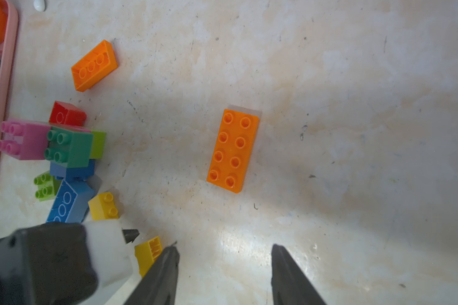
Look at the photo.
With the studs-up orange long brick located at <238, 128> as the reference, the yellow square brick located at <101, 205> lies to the left in the picture.
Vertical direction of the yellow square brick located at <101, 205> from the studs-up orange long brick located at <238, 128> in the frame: down
